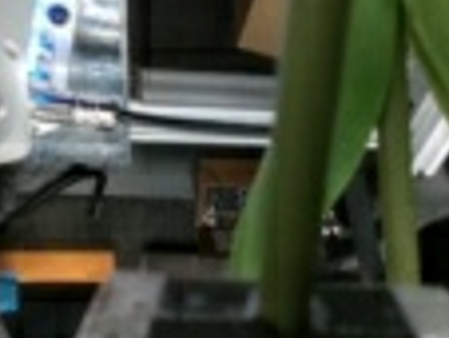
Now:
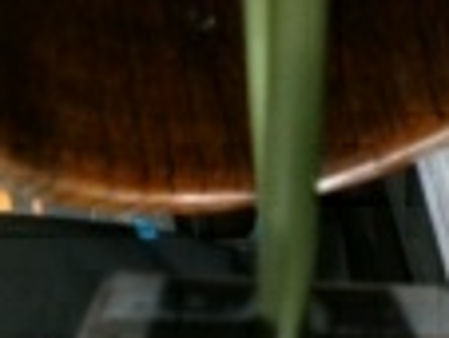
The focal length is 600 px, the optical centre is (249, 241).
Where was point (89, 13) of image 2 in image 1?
out of view
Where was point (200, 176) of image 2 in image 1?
out of view
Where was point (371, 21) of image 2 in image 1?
out of view
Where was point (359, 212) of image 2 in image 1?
out of view
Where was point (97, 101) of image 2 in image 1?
out of view
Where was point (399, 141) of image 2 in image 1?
out of view
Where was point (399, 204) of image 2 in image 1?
out of view
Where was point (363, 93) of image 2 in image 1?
out of view
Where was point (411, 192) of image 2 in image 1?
out of view
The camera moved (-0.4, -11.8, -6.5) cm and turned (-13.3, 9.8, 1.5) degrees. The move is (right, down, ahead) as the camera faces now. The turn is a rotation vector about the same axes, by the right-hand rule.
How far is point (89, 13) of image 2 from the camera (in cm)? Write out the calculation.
In image 1: out of view, so can't triangulate
Estimated depth ~ 10.7 cm
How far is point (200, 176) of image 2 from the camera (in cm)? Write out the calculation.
In image 1: out of view, so can't triangulate
Estimated depth ~ 10.6 cm
